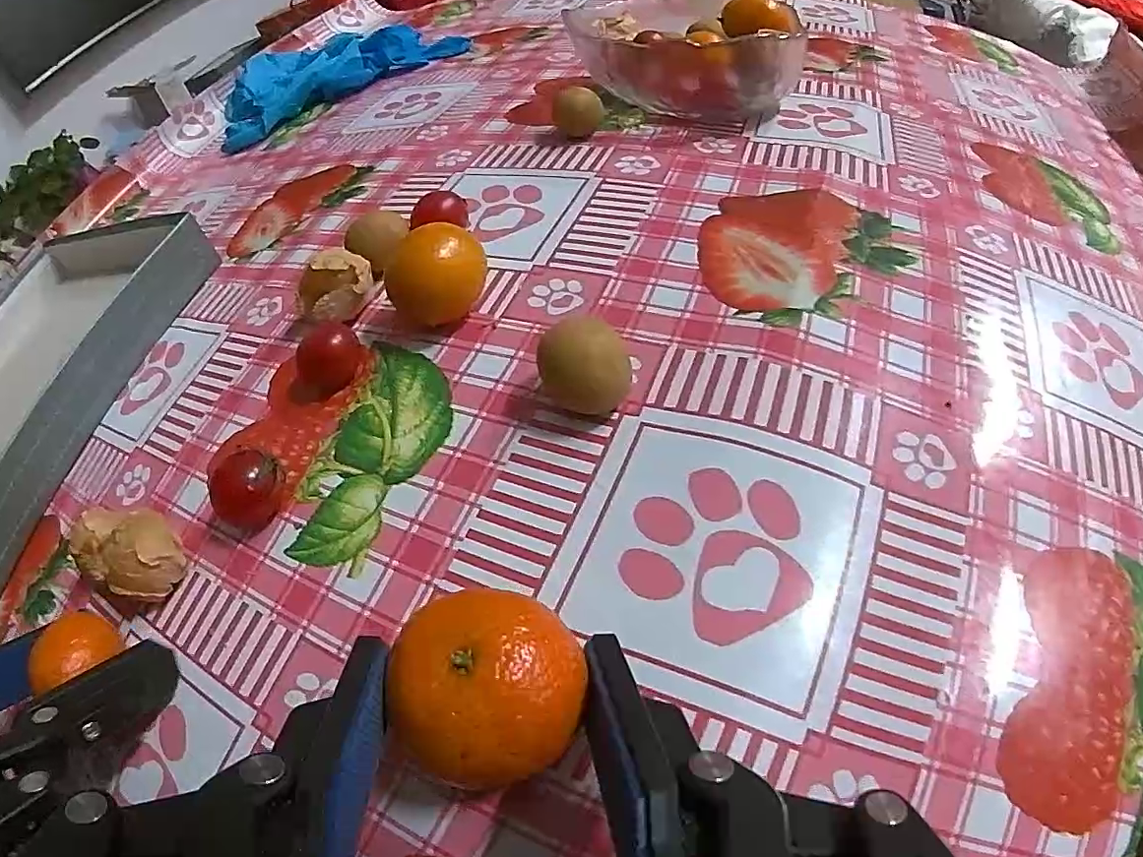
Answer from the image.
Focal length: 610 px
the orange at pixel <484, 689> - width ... 35mm
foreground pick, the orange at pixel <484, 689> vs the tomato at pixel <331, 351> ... the orange
